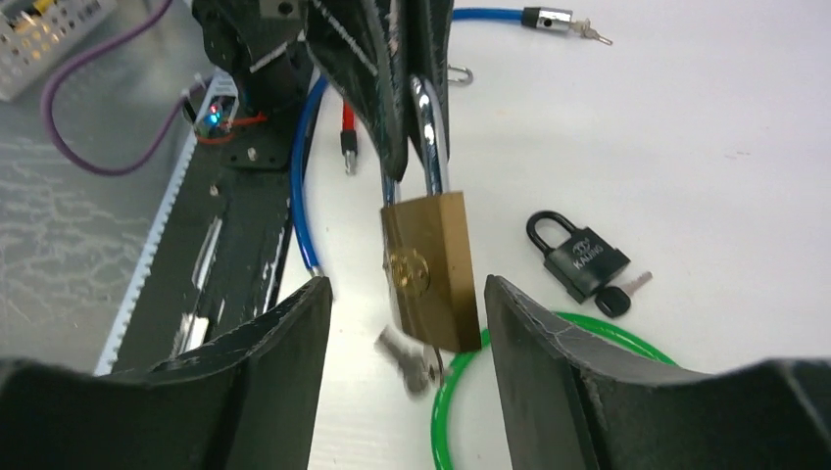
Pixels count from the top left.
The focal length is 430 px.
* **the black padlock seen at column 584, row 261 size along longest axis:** 3.5 in
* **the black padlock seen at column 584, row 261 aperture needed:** 2.1 in
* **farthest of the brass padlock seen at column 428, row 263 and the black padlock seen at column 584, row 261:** The black padlock
